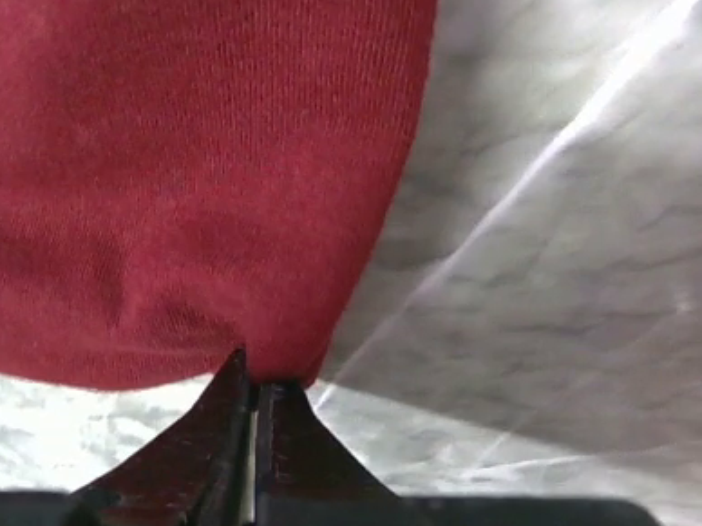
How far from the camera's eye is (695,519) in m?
0.15

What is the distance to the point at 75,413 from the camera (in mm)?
182

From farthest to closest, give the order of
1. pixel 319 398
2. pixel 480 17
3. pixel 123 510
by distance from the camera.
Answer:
pixel 319 398, pixel 480 17, pixel 123 510

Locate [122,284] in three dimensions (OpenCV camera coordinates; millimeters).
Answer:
(-47, 4, 142)

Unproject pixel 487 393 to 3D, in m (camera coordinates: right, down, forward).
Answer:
(0.027, 0.026, 0.144)

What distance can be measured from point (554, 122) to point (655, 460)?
0.07 meters

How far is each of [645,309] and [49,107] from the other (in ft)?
0.36

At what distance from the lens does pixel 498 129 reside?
0.12 meters

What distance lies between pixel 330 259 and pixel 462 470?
0.199 feet

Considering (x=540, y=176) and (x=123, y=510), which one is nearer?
(x=123, y=510)

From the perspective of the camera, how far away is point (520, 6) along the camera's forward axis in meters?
0.11

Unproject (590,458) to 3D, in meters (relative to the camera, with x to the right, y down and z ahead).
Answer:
(0.048, 0.039, 0.146)

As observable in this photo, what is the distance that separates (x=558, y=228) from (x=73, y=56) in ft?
0.29

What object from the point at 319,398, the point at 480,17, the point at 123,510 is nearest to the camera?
the point at 123,510

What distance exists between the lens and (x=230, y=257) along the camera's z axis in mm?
132

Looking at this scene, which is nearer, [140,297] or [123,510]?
[123,510]

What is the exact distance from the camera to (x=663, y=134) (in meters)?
0.11

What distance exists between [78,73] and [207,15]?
26 mm

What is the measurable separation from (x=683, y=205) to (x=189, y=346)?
93 mm

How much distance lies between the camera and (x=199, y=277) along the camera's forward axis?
0.443 ft

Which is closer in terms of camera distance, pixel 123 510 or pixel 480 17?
pixel 123 510

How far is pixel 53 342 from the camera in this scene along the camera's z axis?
0.495ft

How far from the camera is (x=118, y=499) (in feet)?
0.23
